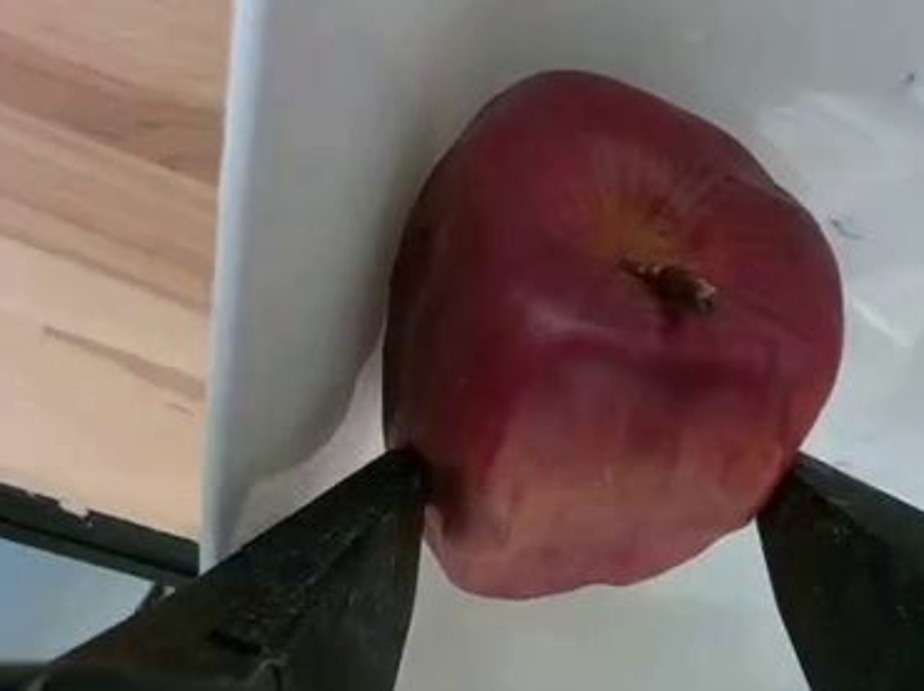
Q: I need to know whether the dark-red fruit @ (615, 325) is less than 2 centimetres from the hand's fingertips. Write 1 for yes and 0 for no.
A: 0
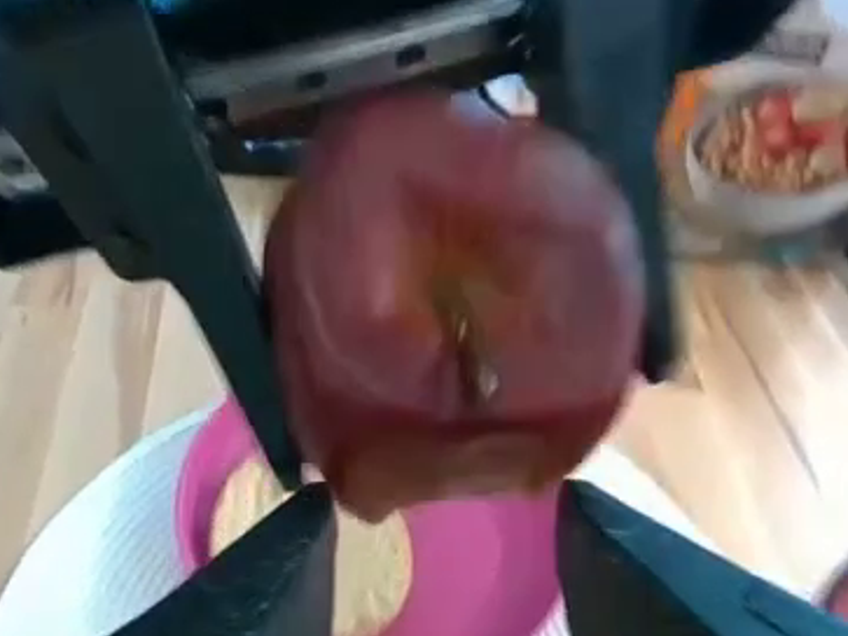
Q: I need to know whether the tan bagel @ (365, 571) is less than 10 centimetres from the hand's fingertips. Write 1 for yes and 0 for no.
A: 0
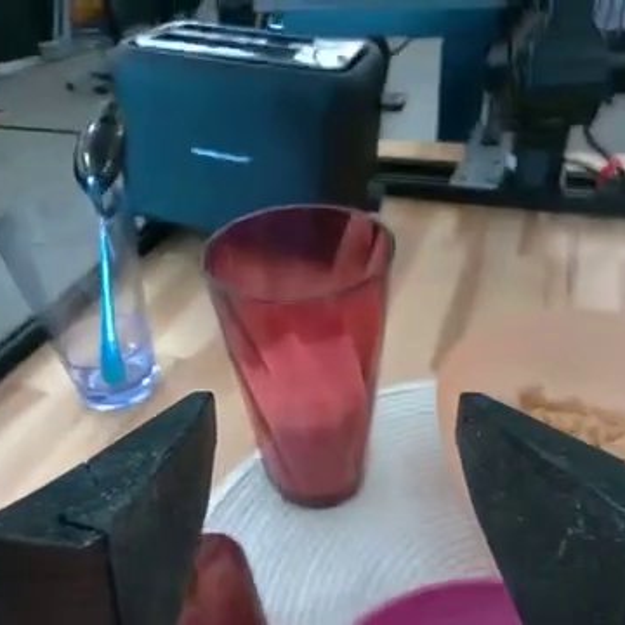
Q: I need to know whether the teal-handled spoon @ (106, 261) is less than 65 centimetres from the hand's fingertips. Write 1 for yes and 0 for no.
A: 1
